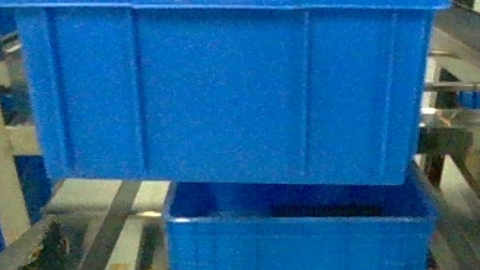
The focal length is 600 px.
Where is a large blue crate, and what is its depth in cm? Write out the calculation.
Pixel: (253, 60)
Edges: (25, 59), (425, 59)
Size in the image = 425 - 25 = 400 px
Actual size ≈ 31.3 cm
Distance = focal length × actual size / size in the image = 600 × 31.3 / 400 = 47.0 cm
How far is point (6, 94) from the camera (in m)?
0.645
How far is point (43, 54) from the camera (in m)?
0.460
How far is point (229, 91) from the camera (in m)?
0.466
